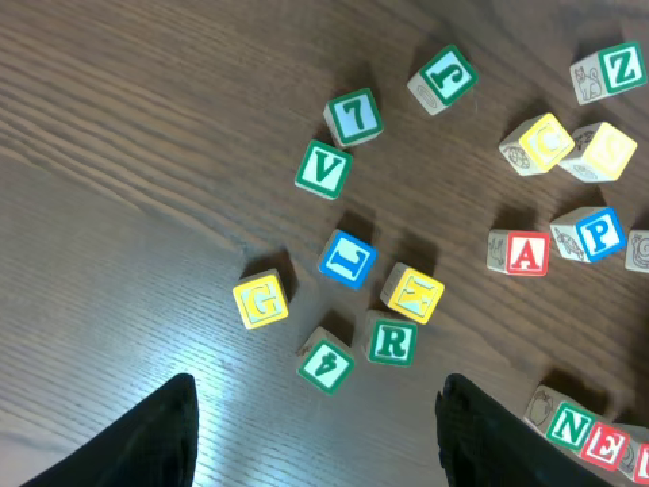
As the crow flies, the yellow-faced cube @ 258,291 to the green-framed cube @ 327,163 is 9.5 cm.
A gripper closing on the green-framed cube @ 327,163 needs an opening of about 3.1 cm.
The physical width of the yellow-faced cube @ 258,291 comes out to 3.0 cm.
